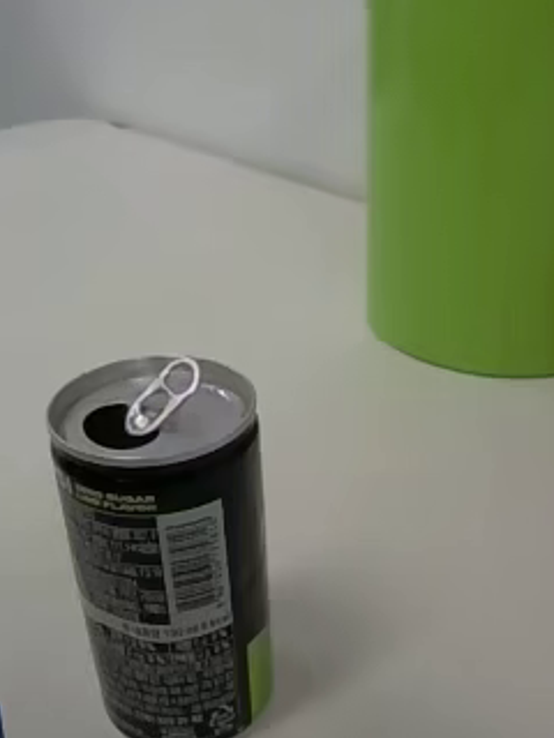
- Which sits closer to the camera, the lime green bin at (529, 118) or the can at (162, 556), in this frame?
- the can
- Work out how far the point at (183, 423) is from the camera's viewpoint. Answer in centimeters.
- 21.9 cm
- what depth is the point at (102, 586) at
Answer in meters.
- 0.227 m
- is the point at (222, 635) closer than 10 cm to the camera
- no
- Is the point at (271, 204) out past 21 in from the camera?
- yes
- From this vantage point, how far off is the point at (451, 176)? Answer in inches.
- 16.3 in
